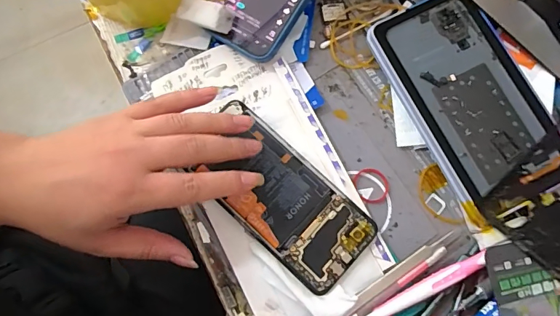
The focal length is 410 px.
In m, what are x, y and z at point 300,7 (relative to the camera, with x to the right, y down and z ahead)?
(0.017, -0.129, 0.354)

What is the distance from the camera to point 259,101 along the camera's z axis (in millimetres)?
360

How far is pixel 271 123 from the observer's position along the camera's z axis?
354mm

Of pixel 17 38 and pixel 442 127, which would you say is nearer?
pixel 442 127

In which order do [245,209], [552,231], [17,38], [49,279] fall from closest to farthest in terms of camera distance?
[552,231] → [245,209] → [49,279] → [17,38]

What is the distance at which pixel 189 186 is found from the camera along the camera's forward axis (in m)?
0.270

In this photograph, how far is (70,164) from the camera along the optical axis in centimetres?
25.8

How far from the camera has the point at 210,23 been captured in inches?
13.86

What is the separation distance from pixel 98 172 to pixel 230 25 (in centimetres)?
17.4

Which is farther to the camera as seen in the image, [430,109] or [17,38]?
[17,38]

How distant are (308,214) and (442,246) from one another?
0.111 meters

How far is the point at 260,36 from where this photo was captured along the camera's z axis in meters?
0.355

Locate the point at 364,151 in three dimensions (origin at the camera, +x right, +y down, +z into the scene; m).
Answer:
(0.074, -0.006, 0.361)

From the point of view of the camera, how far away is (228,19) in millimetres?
353

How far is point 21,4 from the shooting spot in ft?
3.905

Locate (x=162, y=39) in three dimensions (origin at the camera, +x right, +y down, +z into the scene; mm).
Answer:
(-107, -108, 376)

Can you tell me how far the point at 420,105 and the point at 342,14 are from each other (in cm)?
11.0

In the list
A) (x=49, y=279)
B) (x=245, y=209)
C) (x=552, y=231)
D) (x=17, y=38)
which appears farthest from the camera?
(x=17, y=38)

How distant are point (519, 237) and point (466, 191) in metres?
0.066

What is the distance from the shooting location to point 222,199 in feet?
1.084

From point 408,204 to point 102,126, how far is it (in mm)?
249

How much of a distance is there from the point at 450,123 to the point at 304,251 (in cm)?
16.0

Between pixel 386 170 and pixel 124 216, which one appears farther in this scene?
pixel 386 170
